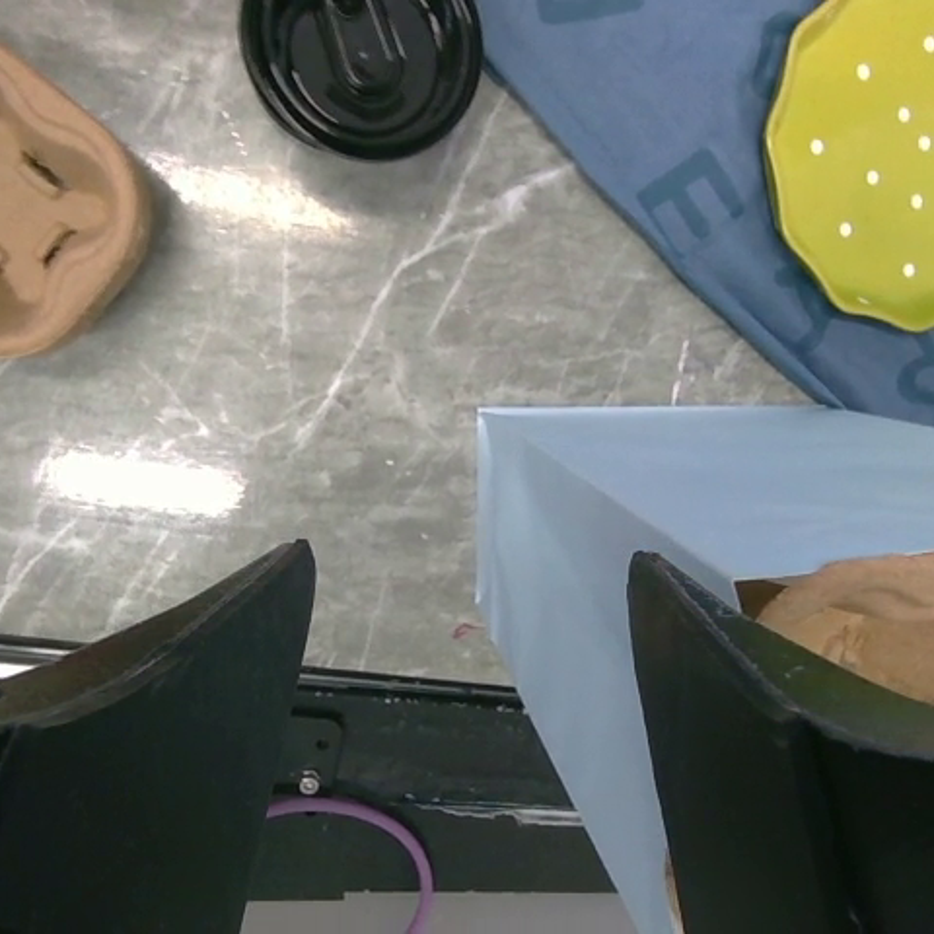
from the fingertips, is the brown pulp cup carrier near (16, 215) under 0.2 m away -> No
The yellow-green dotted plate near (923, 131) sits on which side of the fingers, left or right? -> Right
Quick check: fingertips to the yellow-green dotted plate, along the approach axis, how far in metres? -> Approx. 0.34 m
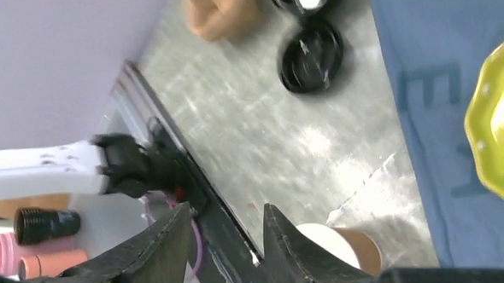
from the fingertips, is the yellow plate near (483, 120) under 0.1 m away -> No
